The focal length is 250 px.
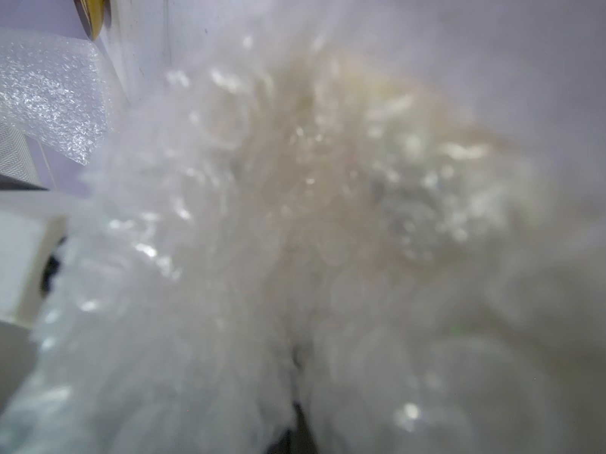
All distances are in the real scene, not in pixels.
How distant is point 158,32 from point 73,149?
296mm

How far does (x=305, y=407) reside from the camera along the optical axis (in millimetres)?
69

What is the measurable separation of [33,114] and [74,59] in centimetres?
8.6

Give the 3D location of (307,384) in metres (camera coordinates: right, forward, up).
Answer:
(0.001, 0.078, -0.045)

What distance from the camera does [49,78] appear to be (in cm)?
31.3

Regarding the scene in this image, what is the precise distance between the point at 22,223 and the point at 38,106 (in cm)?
40.4

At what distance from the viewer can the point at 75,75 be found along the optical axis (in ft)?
1.045

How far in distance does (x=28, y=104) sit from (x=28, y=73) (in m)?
0.039

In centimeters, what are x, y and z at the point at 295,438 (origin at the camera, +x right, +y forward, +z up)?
(-0.2, 6.1, -4.7)

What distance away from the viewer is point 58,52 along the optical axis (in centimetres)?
32.1

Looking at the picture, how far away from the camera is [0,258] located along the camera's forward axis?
0.186ft

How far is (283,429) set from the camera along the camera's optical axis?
0.063 metres

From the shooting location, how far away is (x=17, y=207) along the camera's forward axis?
5.8 cm

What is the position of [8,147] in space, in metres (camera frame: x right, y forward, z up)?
(-0.408, 0.323, 0.102)

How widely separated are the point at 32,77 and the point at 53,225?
1.384 ft

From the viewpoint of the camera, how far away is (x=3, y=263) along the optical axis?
0.187ft

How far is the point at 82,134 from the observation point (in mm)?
320
